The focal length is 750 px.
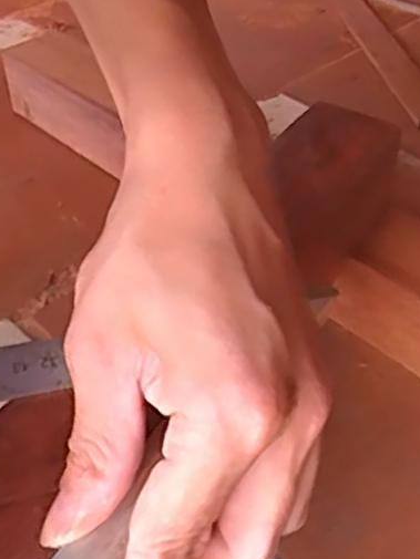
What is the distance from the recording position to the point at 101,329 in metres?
0.223

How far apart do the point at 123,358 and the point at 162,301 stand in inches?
0.96

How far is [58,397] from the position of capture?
27.7cm

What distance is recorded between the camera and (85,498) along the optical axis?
23.1cm

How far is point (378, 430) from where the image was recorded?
39.3cm

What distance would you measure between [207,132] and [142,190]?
0.089 ft

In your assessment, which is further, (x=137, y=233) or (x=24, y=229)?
(x=24, y=229)

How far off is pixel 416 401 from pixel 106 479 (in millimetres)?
225

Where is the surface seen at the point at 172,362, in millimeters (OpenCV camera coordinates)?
(-10, 22, 209)

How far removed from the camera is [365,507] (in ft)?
1.195

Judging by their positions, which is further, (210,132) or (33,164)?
(33,164)

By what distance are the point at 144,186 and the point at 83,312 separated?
0.135 ft

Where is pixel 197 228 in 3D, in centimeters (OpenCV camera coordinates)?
(-0.3, -1.5, 21.5)

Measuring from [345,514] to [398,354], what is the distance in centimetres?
9.7

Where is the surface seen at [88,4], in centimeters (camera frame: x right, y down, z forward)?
(-4.7, -10.5, 27.9)

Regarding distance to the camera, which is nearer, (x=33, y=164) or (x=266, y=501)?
(x=266, y=501)

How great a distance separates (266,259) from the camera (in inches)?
8.81

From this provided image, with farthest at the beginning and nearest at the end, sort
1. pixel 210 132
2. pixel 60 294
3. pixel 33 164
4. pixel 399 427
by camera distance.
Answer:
pixel 33 164
pixel 60 294
pixel 399 427
pixel 210 132

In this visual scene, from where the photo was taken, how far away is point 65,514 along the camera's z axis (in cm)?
23.3

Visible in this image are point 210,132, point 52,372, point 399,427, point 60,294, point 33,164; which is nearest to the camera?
point 210,132

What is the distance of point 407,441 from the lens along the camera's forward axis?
0.387 m

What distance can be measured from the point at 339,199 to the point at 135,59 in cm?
18.0

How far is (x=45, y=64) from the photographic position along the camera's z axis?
0.563 meters
